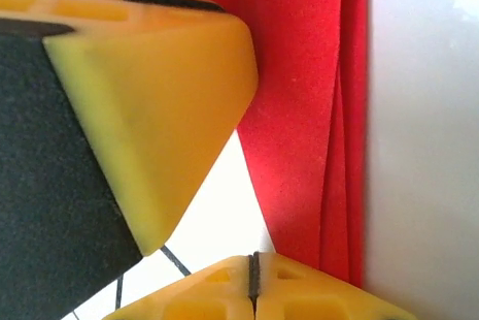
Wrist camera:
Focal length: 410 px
What two moves in the plane normal to the approach direction would put the TCP in line with the layered paper at x=293, y=61 in m? Roughly is fine.
Right: 0.01 metres, up: 0.05 metres
